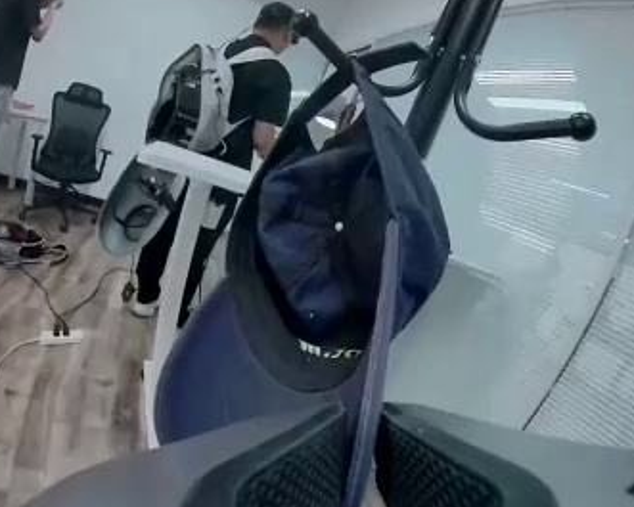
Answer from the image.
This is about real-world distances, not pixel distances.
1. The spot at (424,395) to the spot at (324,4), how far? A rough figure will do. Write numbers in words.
Four hundred eight centimetres
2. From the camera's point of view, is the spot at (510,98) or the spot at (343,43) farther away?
The spot at (343,43)
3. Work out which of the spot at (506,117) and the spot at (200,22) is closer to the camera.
The spot at (506,117)
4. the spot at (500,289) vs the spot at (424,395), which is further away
The spot at (424,395)
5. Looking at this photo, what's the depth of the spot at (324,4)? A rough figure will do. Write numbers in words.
Two hundred ninety centimetres
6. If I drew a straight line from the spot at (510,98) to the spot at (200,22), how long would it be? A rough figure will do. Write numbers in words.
Three hundred one centimetres
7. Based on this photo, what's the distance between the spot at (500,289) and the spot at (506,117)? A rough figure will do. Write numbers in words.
Eighty-seven centimetres
